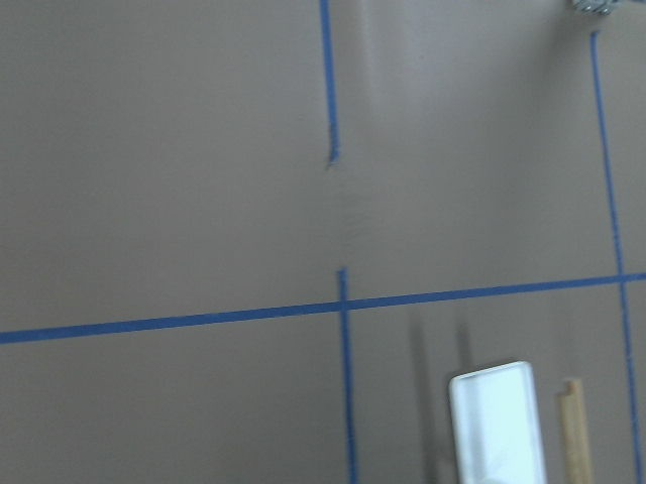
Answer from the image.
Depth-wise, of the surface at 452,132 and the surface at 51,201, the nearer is the surface at 51,201.
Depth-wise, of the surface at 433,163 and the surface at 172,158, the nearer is the surface at 172,158.
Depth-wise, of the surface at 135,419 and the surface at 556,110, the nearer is the surface at 135,419.
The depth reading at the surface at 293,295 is 48.4 cm.
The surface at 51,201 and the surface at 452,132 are 43.7 cm apart.
